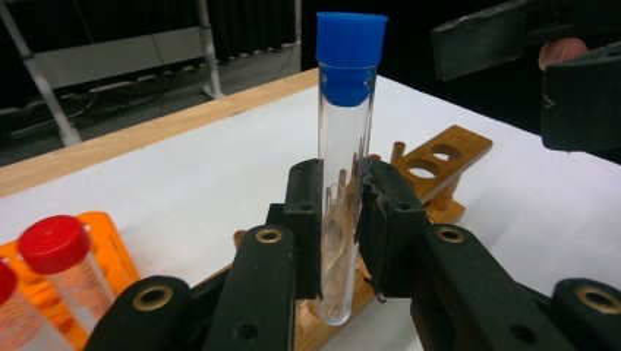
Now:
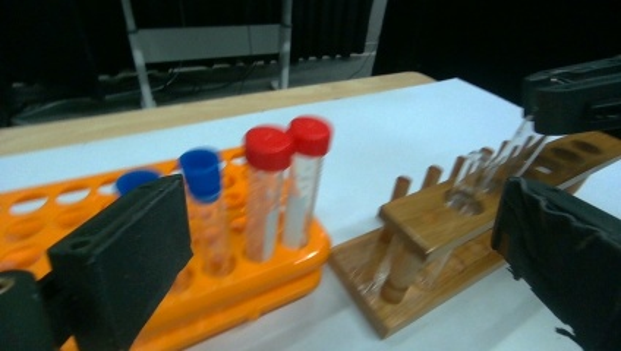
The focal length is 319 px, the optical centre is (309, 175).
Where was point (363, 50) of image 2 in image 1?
[295, 39]
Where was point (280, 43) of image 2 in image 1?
[203, 45]
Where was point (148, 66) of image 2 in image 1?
[58, 92]
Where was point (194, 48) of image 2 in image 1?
[107, 66]
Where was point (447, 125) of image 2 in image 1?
hidden
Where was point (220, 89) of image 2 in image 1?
[148, 104]
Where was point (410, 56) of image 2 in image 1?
hidden
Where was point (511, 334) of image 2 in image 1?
out of view
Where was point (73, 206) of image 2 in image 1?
out of view
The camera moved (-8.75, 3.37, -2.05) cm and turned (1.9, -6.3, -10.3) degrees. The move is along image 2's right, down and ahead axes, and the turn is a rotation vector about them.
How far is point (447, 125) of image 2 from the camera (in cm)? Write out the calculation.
In image 1: hidden, so can't triangulate
Depth by eye ~ 44.4 cm
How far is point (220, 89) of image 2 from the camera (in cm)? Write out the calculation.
In image 1: (148, 104)
Lens distortion: small
Without the rotation = (148, 104) rotated by (-1.9, 6.3, 10.3) degrees = (204, 95)
Parallax in x = 204 - 220 = -16 px
Pixels from centre = 204 - 309 = -105 px
Depth = (focal length * move right - pixels from centre * move ahead) / parallax = (319 * (-8.75) - (-105) * (-2.05)) / (-16) = (-2791.25 - 215.25) / (-16) = -3006.5 / (-16) = 187.9 cm
